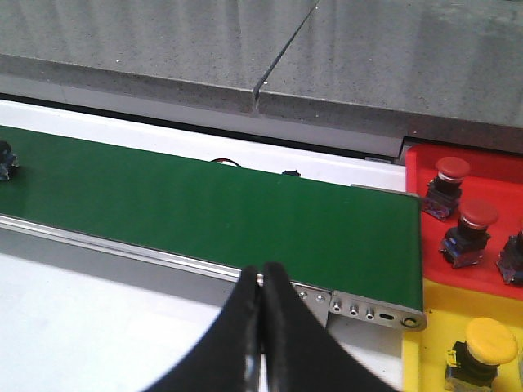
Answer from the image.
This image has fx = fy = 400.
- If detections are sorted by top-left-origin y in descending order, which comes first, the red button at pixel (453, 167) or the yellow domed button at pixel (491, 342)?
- the yellow domed button
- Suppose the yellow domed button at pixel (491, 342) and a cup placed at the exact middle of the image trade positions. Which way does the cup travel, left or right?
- right
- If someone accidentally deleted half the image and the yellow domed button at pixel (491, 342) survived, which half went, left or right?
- left
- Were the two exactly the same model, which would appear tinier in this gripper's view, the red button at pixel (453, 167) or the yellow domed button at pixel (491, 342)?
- the red button
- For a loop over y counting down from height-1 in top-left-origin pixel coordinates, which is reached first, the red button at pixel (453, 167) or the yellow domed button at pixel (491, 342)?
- the yellow domed button
